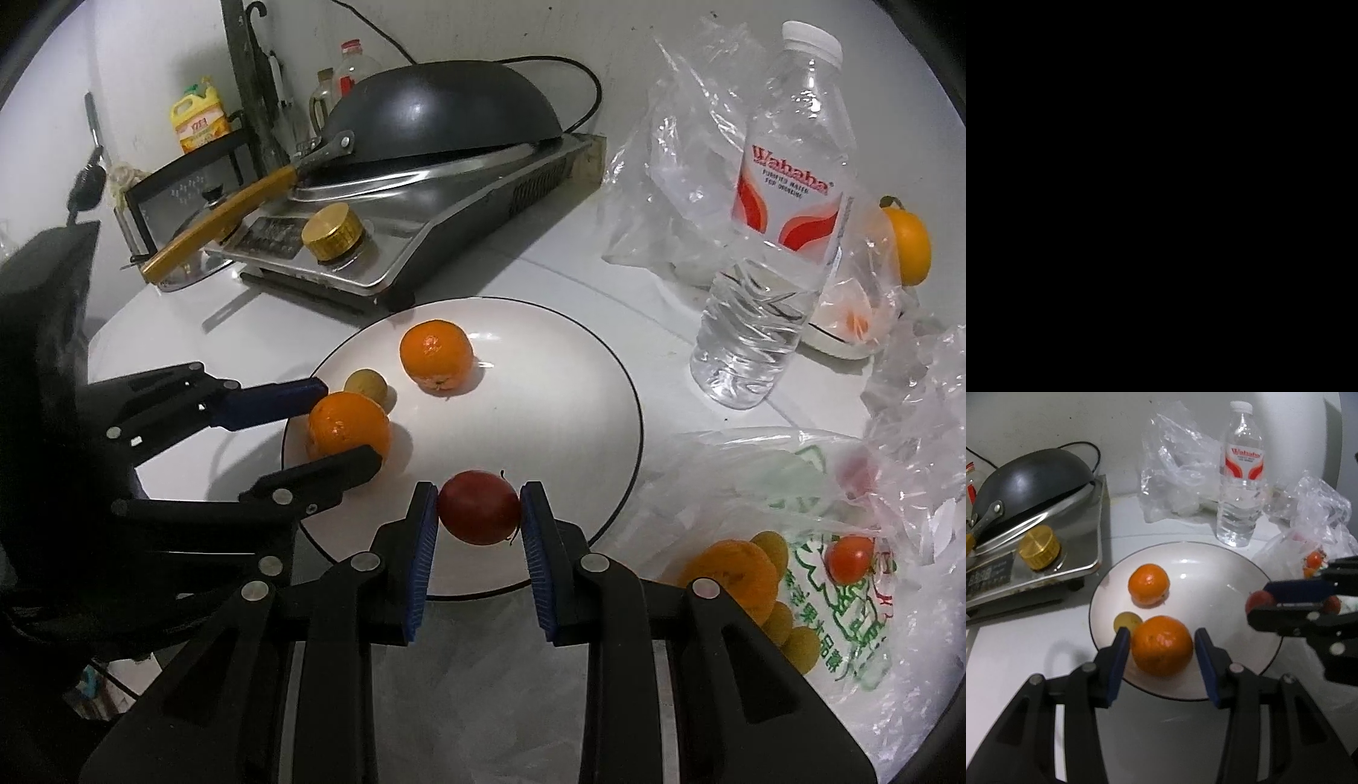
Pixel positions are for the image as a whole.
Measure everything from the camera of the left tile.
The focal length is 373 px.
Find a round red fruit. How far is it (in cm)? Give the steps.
Pixel: (480, 507)
Edge pixels: (478, 470), (478, 546)
Span in the image = 546 - 470 = 76 px
Actual span ≈ 2.5 cm
Depth = focal length · actual span / span in the image = 373 · 2.5 / 76 = 12.3 cm
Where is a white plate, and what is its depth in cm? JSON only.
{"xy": [544, 392], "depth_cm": 20.4}
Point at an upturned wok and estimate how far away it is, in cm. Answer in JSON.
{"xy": [435, 128], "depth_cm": 27.9}
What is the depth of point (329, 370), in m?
0.20
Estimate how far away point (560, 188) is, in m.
0.45
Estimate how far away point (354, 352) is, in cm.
21.5
